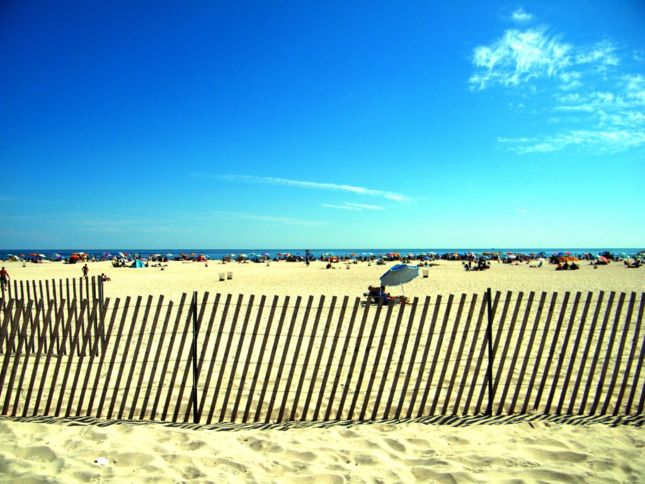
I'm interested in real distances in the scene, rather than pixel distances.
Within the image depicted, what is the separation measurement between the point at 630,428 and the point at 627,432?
17 centimetres

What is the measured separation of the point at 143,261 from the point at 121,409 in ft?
150

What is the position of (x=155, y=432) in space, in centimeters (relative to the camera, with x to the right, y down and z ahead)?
(-178, 204, 403)

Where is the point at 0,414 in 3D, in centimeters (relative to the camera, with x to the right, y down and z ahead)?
(-396, 212, 464)

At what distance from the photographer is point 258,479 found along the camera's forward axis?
324 centimetres

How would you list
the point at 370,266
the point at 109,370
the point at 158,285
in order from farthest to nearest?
the point at 370,266
the point at 158,285
the point at 109,370

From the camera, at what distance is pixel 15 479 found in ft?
10.2

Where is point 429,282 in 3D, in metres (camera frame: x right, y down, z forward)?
(6.79, 2.57, 23.88)

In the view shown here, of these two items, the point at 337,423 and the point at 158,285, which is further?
the point at 158,285

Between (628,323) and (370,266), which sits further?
(370,266)

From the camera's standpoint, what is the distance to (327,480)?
3234 mm

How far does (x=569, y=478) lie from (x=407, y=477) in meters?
1.37

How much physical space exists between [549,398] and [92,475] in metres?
4.93

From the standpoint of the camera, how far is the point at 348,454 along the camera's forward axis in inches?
144

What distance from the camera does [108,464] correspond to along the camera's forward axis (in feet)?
11.2

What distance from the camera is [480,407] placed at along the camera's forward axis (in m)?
4.89

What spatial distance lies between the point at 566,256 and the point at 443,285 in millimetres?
29000

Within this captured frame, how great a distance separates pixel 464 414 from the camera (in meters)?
4.67

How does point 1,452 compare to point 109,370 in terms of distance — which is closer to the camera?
point 1,452

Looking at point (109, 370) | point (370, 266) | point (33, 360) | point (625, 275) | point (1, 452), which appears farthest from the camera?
point (370, 266)

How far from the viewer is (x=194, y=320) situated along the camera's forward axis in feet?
14.3

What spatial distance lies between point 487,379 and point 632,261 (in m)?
53.4

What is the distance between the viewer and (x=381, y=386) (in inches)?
180
